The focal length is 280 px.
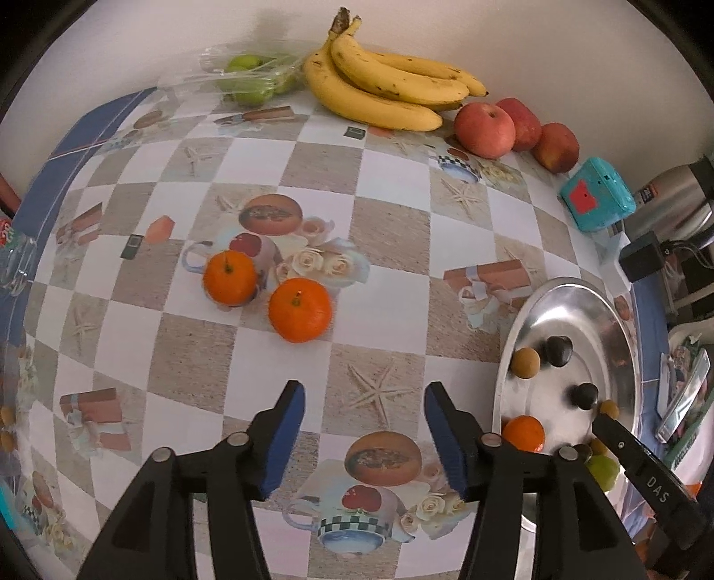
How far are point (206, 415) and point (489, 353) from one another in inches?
8.50

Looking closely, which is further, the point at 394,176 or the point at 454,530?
the point at 394,176

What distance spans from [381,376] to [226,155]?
24.8 centimetres

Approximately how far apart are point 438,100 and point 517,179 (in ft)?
0.448

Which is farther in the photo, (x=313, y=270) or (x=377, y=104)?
(x=377, y=104)

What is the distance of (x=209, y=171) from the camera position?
206 millimetres

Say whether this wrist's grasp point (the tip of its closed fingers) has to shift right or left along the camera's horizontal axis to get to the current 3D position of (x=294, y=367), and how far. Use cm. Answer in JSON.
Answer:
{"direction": "left", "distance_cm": 4.5}

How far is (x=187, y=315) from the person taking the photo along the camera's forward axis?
0.568 feet

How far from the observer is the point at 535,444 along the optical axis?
155mm

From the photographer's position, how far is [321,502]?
5.98 inches

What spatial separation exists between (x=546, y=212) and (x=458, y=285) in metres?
0.185

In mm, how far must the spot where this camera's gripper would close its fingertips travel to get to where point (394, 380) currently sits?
60

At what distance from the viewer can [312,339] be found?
6.67 inches

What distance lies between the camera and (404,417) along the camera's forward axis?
0.586 ft

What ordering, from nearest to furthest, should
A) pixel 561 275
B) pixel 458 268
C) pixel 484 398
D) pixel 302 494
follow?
pixel 302 494
pixel 484 398
pixel 458 268
pixel 561 275

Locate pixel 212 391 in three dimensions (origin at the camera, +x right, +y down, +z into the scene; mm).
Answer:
(-102, 53, 162)

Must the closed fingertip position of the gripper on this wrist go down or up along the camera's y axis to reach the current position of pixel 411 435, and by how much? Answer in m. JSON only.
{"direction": "down", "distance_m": 0.050}

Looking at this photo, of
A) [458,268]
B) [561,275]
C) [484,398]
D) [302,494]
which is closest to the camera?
[302,494]

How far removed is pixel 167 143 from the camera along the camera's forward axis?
0.206 m

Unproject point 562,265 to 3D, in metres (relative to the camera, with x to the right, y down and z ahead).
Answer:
(0.224, -0.054, 0.243)

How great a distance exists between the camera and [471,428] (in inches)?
3.21

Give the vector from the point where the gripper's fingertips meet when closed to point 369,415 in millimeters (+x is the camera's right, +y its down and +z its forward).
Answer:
(6, 33, 45)

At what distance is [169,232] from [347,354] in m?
0.184

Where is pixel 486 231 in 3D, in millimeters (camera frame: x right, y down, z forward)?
(118, -78, 233)

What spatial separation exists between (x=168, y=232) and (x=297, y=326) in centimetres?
15.3

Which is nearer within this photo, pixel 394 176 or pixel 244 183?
pixel 244 183

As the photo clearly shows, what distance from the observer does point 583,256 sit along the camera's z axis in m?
0.260
